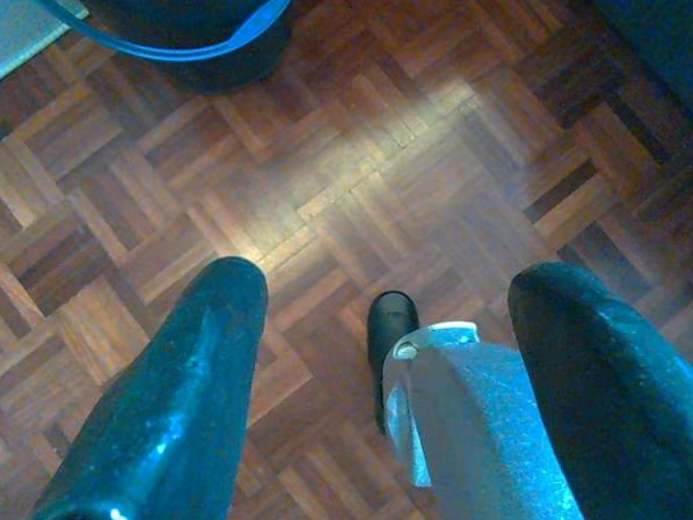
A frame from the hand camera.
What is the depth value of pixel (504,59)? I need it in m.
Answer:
0.670
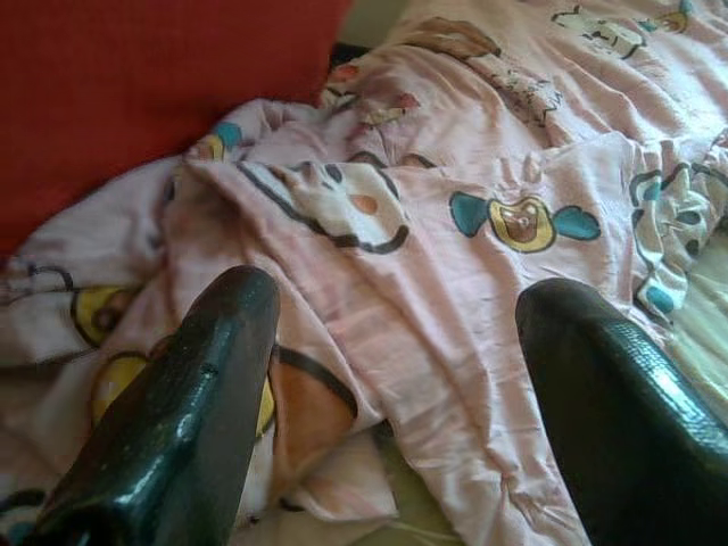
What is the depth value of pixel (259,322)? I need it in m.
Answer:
0.088
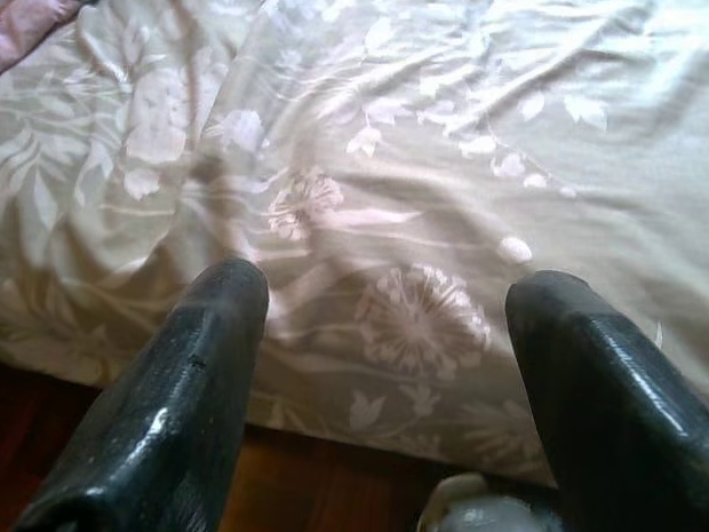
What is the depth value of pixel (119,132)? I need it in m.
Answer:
0.376
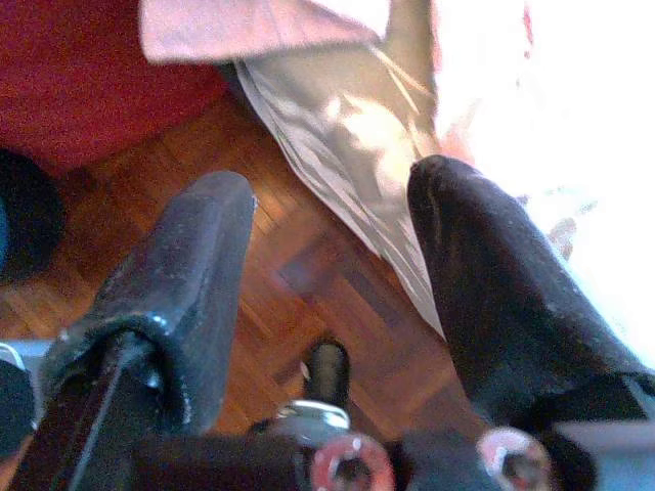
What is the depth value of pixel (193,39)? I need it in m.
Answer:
0.277
